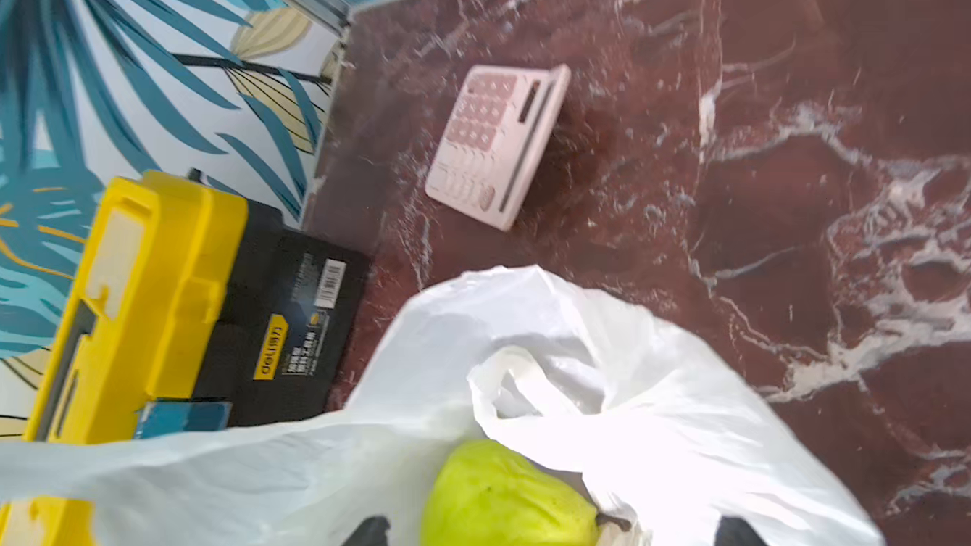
1. Would the lens need a longer focus distance for the bright green pear than for the pale pink calculator?
No.
2. If this photo were converted to a disparity image with closer points shown lighter, which would be lighter, the pale pink calculator or the bright green pear?
The bright green pear.
3. Is the statement 'the pale pink calculator is to the left of the gripper, as the camera sees it' false or true?
True.
